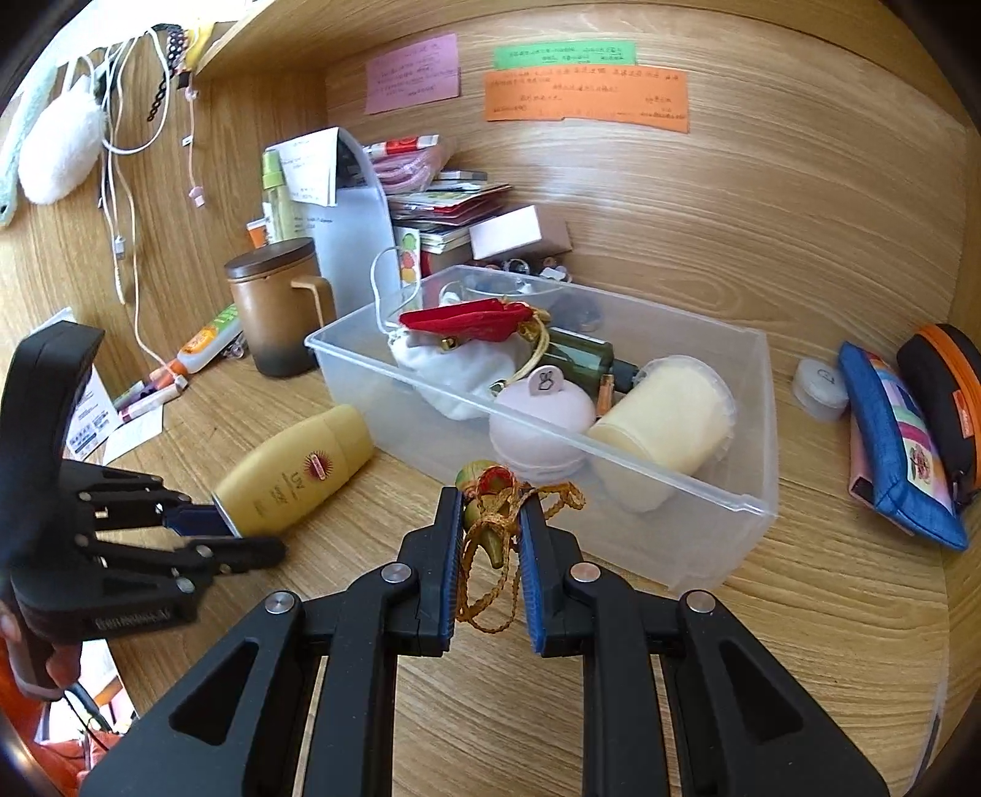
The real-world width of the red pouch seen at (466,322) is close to 2.5 centimeters.
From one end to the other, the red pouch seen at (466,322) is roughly 8.6 centimeters.
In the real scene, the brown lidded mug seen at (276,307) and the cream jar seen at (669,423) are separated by 30.0 centimeters, point to point.
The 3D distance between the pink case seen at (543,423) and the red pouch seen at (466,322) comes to 11.3 centimeters.
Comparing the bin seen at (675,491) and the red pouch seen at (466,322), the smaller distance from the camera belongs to the bin.
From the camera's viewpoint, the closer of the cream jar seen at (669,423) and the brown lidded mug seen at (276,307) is the cream jar.
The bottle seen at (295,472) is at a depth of 18.4 centimeters.
